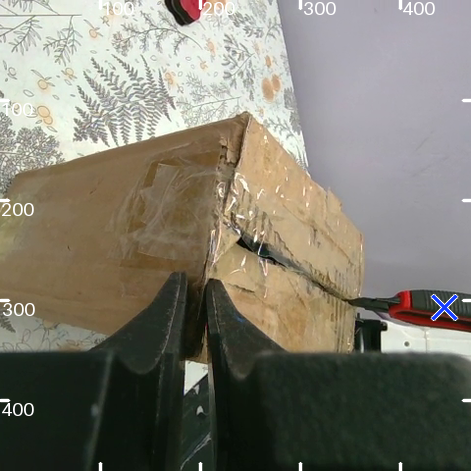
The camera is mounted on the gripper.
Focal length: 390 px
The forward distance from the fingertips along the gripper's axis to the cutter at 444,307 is 4.4 cm.
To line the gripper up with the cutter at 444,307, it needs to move 16.1 cm to the right.
